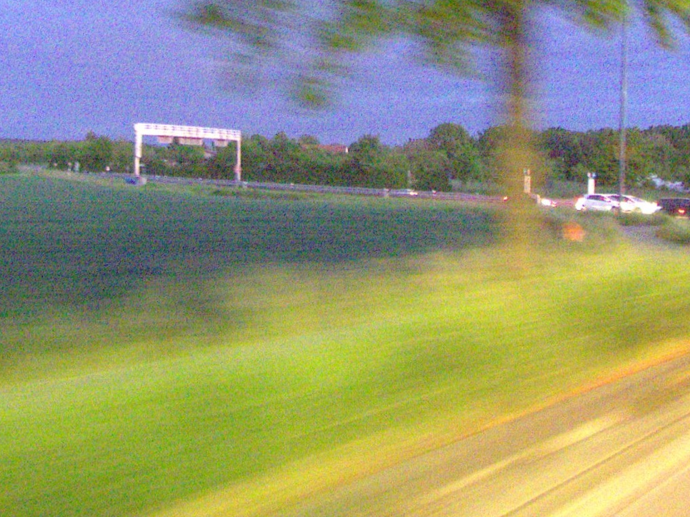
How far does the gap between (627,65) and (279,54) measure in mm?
37467

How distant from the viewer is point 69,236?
26627mm

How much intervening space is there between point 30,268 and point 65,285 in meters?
3.00

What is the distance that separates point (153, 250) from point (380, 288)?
9.68m

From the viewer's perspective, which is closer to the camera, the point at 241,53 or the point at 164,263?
the point at 241,53

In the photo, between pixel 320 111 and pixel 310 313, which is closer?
pixel 320 111

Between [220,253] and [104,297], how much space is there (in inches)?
303

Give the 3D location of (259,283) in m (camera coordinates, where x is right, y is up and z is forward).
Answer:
(-2.11, -0.58, 16.31)

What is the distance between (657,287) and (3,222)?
3392cm

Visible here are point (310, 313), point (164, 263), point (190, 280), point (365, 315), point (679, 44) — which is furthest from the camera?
point (164, 263)

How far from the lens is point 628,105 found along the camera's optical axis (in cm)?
4077

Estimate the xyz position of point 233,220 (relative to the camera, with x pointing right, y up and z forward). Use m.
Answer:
(-6.27, 2.03, 36.79)

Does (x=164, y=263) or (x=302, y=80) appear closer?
(x=302, y=80)

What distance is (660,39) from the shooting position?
9195 mm

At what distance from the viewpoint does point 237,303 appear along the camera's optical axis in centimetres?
1314

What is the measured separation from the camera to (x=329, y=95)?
834 centimetres

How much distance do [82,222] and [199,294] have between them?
21.4 m

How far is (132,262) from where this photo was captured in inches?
766

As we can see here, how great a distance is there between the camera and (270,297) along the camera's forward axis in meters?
13.7

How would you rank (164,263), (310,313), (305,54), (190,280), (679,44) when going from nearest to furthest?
(305,54) < (679,44) < (310,313) < (190,280) < (164,263)

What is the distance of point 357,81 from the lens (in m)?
8.11

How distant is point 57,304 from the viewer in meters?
13.5

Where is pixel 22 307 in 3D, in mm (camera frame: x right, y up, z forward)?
(-6316, -943, 12766)
